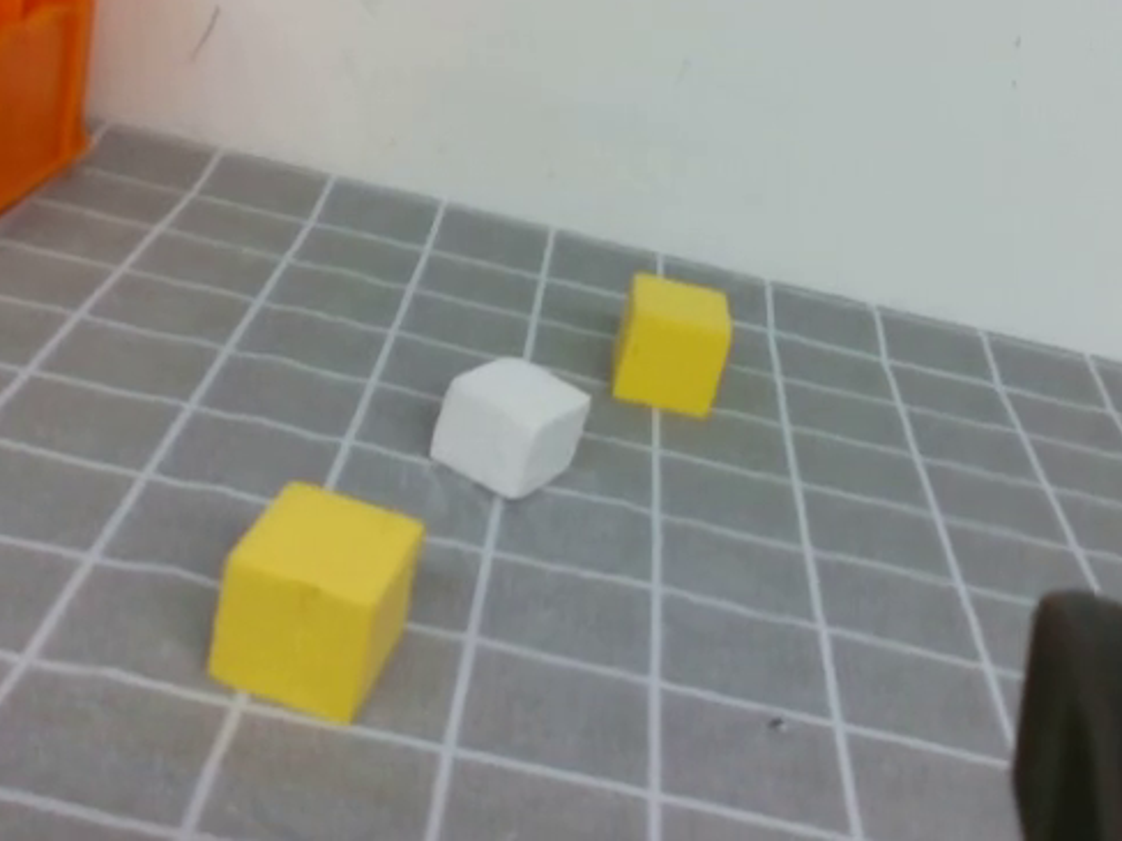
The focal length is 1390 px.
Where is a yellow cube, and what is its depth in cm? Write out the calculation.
Position in the image: (319, 577)
Edge pixels: (280, 701), (346, 497)
Span in the image = √((346 − 280)² + (701 − 497)²) = 214 px
Real span ≈ 4.8 cm
Depth = focal length × real span / span in the image = 1390 × 4.8 / 214 = 31.2 cm
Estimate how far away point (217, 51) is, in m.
0.593
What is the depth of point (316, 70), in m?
0.594
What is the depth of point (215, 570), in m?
0.356
